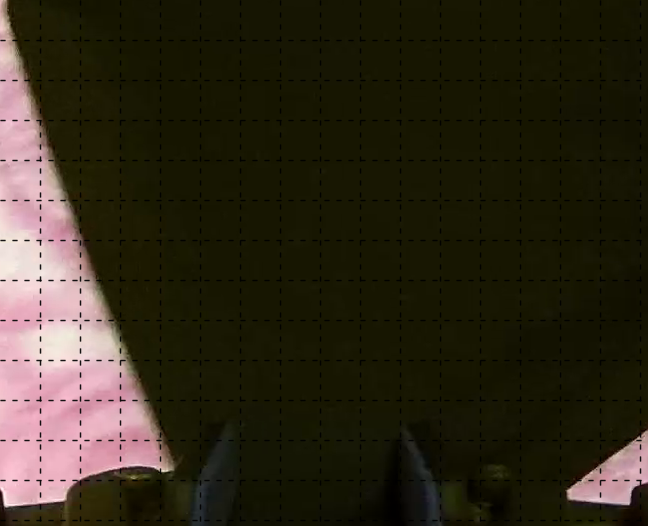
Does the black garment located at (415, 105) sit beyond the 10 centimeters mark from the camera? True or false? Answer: true
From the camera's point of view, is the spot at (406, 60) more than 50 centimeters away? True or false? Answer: false
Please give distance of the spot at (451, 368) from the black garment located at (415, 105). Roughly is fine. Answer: around 8 centimeters
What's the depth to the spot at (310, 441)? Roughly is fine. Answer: around 19 centimeters
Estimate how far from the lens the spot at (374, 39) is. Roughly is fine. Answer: around 24 centimeters
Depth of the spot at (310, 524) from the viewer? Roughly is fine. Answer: around 17 centimeters
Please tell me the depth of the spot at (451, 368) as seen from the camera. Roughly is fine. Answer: around 21 centimeters
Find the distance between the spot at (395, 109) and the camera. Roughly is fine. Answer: around 23 centimeters
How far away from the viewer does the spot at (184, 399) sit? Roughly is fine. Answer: around 19 centimeters
